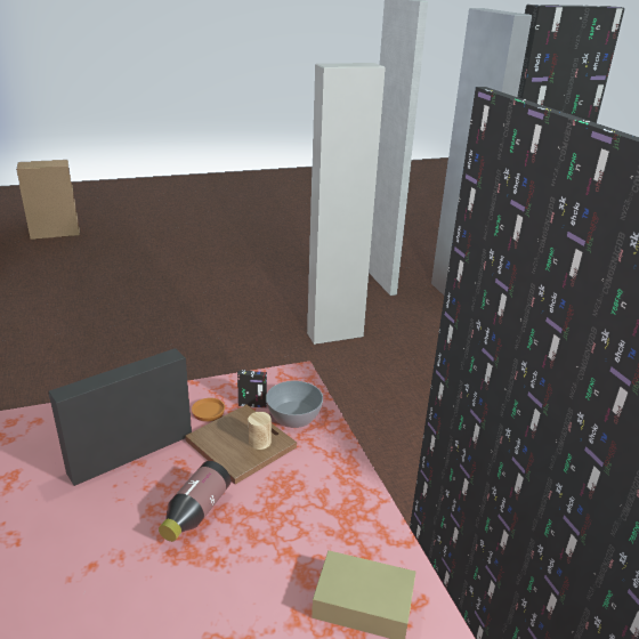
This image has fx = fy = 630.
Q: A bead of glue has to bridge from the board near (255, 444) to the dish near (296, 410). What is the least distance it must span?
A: ~1.1 centimeters
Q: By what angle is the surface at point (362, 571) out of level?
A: ~0°
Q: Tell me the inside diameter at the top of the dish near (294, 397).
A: ~10.1 centimeters
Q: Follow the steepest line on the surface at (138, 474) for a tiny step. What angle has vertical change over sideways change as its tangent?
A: ~0°
